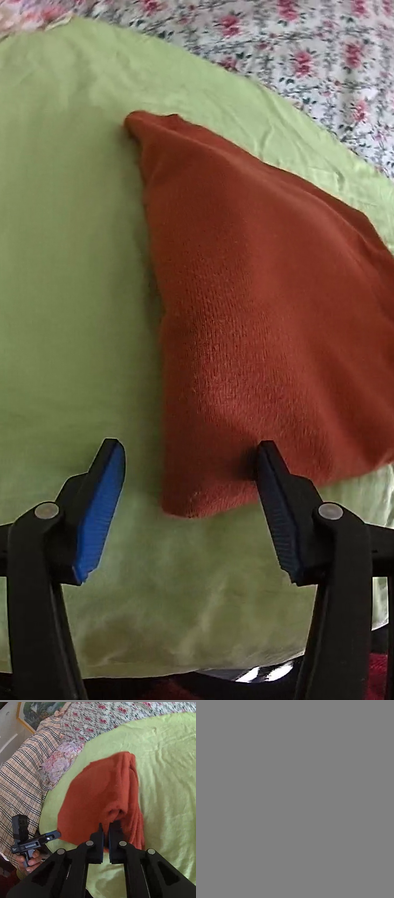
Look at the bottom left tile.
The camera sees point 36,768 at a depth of 59.1 centimeters.
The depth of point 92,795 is 20.2 centimeters.
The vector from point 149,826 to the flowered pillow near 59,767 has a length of 72.0 centimeters.
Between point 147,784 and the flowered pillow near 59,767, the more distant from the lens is the flowered pillow near 59,767.
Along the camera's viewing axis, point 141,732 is 28.9 centimeters out.
